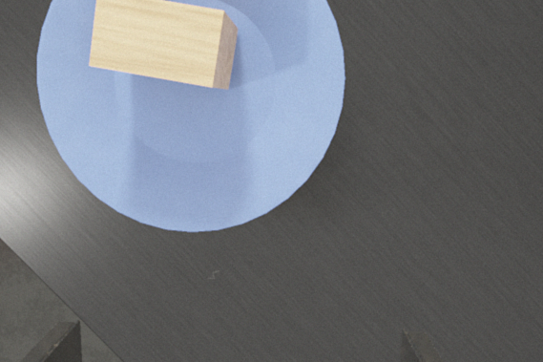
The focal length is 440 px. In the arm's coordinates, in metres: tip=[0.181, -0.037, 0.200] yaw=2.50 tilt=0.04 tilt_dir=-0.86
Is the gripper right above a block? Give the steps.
Block: pixel (163, 39)
Going straight down, the gripper lands at: (266, 227)
Error right in the image ~ -0.041 m
Error up in the image ~ 0.098 m
Image right, in the arm's axes = (cos(yaw), sin(yaw)) = (cos(2.50), sin(2.50)) = (-0.801, 0.598)
Image up, in the arm's axes = (-sin(yaw), cos(yaw)) = (-0.598, -0.801)
Move = error right * image right + error up * image up = -0.041 * (-0.801, 0.598) + 0.098 * (-0.598, -0.801) = (-0.026, -0.103) m
New position = tip + move = (0.181, -0.037) + (-0.026, -0.103) = (0.155, -0.140) m
Distance to move = sqrt((-0.026)**2 + (-0.103)**2) = 0.106 m
Lined up (within 0.02 m)? 0.106 >= 0.02, so no
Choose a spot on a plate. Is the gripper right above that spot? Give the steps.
Plate: pixel (187, 128)
Going straight down, the gripper lands at: (266, 227)
Error right in the image ~ -0.043 m
Error up in the image ~ 0.056 m
Image right, in the arm's axes = (cos(yaw), sin(yaw)) = (cos(2.50), sin(2.50)) = (-0.801, 0.598)
Image up, in the arm's axes = (-sin(yaw), cos(yaw)) = (-0.598, -0.801)
Move = error right * image right + error up * image up = -0.043 * (-0.801, 0.598) + 0.056 * (-0.598, -0.801) = (0.001, -0.071) m
New position = tip + move = (0.181, -0.037) + (0.001, -0.071) = (0.182, -0.108) m
Distance to move = sqrt(0.001**2 + (-0.071)**2) = 0.071 m
Lined up (within 0.02 m)? 0.071 >= 0.02, so no
